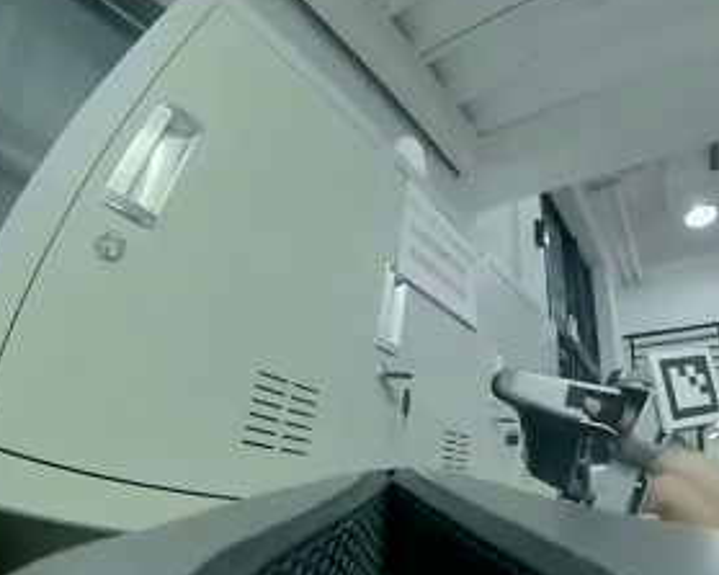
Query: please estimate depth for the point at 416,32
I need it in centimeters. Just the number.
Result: 135.2
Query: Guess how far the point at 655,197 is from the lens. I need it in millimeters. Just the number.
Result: 4644
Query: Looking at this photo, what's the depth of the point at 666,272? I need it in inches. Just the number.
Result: 220.9
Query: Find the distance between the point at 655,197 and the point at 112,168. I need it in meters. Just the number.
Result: 6.327
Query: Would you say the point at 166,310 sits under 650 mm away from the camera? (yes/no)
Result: yes
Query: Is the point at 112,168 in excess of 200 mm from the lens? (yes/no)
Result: yes
